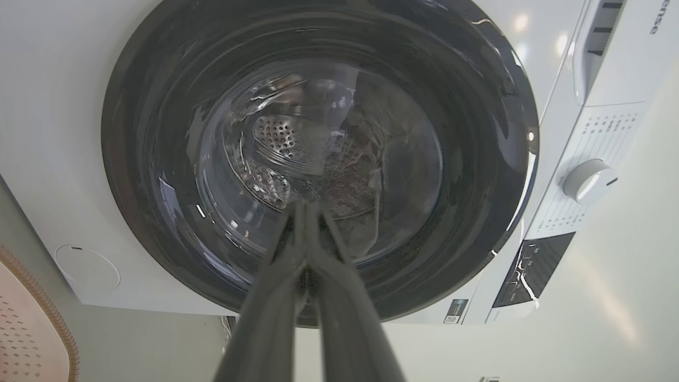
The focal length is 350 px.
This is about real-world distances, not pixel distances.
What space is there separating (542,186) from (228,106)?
355 mm

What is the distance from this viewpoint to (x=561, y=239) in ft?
1.473

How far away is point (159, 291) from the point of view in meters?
0.552

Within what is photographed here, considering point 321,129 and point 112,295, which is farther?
point 112,295

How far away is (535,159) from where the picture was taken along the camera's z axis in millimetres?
351

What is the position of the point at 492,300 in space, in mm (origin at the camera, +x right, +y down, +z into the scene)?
(215, 156, 522)

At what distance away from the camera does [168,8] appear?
0.851 feet

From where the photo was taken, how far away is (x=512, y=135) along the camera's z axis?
1.108 feet

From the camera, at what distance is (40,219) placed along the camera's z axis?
0.454 meters

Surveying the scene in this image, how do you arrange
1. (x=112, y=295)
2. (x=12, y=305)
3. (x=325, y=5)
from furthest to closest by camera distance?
(x=112, y=295), (x=12, y=305), (x=325, y=5)

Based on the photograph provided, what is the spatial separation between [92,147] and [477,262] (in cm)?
47.3

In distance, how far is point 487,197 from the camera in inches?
14.95

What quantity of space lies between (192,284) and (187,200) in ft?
0.424

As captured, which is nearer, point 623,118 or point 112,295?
point 623,118

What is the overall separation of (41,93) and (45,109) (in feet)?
0.065

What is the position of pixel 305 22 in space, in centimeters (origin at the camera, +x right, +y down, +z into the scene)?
(-3.0, -14.3, 27.8)

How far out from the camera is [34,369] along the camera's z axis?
1.321ft

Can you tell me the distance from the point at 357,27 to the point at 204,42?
0.135m

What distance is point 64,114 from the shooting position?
0.347 m

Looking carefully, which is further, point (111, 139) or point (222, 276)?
point (222, 276)

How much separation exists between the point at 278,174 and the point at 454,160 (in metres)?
0.208

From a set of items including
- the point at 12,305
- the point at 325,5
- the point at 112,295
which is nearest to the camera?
the point at 325,5

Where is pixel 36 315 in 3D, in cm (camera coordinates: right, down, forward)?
(-35.7, 14.9, 37.6)
